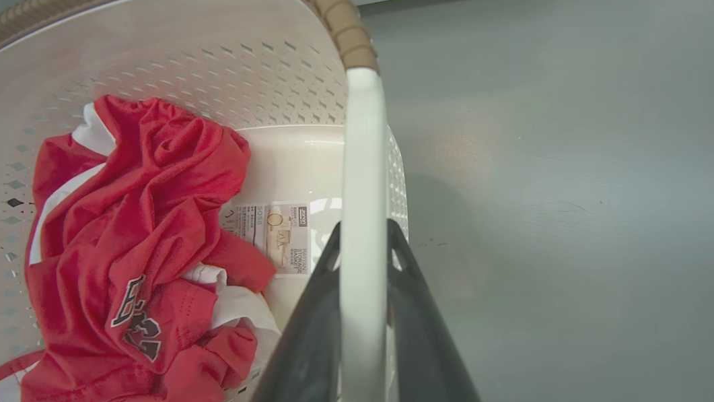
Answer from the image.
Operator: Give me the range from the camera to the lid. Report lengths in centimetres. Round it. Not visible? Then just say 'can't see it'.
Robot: can't see it
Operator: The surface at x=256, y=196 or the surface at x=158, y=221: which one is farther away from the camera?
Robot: the surface at x=256, y=196
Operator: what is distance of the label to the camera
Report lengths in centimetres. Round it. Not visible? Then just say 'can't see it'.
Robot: 25 centimeters
